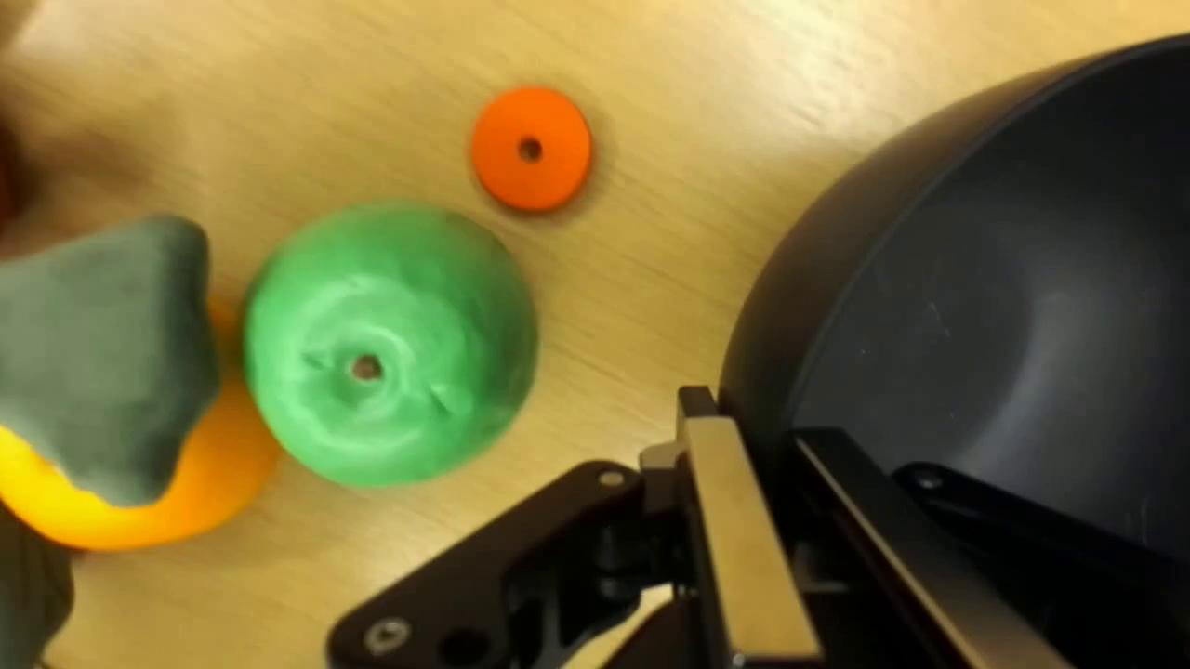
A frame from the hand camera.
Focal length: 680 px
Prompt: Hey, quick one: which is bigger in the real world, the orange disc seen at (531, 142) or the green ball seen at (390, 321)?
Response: the green ball

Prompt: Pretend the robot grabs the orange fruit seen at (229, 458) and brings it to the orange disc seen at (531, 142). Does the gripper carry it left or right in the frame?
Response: right

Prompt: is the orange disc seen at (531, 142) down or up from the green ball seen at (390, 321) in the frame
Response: up

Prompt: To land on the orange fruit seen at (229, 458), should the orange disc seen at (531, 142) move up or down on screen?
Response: down

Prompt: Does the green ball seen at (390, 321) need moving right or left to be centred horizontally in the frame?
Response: right

